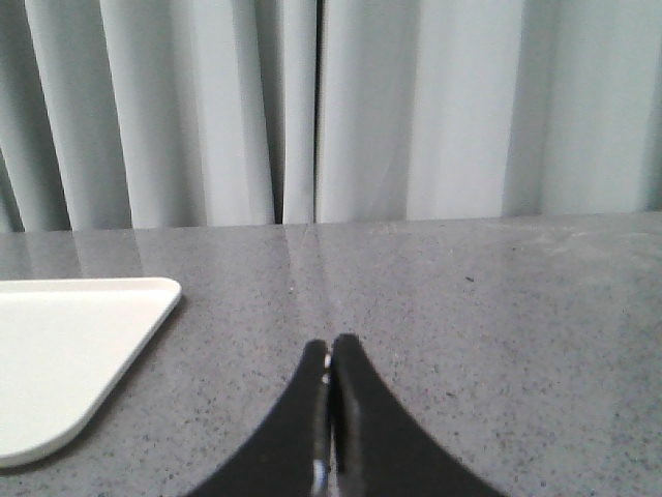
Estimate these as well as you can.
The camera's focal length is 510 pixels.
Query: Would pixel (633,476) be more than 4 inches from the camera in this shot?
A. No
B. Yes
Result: B
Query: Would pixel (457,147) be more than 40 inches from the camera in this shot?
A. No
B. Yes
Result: A
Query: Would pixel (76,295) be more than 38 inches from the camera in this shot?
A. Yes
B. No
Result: B
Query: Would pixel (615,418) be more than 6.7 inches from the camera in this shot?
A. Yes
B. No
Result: A
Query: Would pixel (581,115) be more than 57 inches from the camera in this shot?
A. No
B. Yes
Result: A
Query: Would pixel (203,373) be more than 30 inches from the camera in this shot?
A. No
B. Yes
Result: A
